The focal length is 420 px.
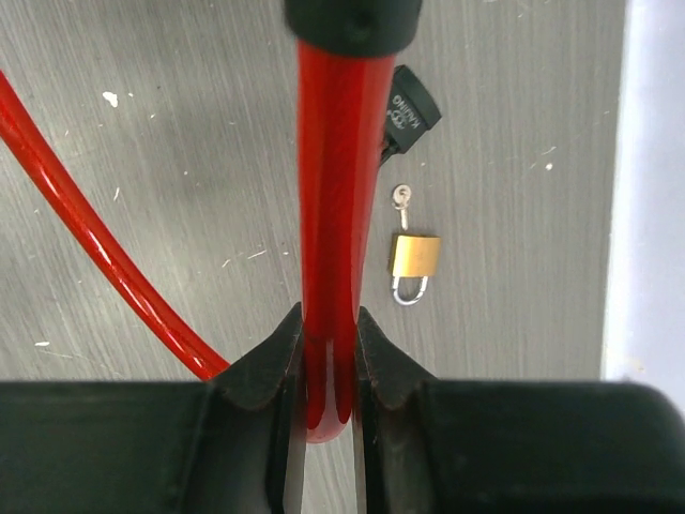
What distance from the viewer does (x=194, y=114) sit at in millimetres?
308

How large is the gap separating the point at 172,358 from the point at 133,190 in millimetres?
139

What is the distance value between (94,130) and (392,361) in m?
0.288

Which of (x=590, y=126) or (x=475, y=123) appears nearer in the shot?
(x=475, y=123)

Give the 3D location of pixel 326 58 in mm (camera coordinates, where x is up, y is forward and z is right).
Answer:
(32, 66, -2)

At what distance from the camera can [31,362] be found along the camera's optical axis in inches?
12.15

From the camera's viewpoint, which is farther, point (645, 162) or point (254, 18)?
point (645, 162)

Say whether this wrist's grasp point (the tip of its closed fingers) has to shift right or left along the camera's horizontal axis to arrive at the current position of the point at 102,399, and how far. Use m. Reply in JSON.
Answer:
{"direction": "left", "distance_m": 0.017}

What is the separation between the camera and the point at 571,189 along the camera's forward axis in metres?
0.475

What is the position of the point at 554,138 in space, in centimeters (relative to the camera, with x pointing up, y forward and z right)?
(13.2, 44.7, 23.4)

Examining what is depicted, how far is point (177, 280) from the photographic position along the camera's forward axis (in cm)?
33.4

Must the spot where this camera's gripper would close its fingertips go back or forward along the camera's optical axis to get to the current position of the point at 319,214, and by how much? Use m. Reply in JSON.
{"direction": "back", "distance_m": 0.066}

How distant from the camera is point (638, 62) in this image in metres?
0.459

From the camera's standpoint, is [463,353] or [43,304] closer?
[43,304]

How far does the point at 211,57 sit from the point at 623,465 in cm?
33.6

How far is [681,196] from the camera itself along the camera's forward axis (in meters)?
0.466

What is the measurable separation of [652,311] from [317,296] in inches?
23.63

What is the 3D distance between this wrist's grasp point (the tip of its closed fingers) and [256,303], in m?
0.227

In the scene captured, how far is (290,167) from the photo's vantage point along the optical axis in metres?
0.346

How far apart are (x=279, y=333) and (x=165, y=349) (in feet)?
0.892

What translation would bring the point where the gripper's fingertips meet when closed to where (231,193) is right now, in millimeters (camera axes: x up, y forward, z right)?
(72, 184, -81)

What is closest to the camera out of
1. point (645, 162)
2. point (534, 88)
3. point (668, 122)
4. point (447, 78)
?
point (447, 78)

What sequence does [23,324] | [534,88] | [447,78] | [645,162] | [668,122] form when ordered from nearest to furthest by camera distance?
[23,324]
[447,78]
[534,88]
[668,122]
[645,162]

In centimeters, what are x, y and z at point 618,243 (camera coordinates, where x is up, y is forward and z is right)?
(2.3, 53.1, 35.9)

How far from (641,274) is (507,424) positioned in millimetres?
627

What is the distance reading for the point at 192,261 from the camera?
33.5 centimetres

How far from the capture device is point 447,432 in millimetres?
33
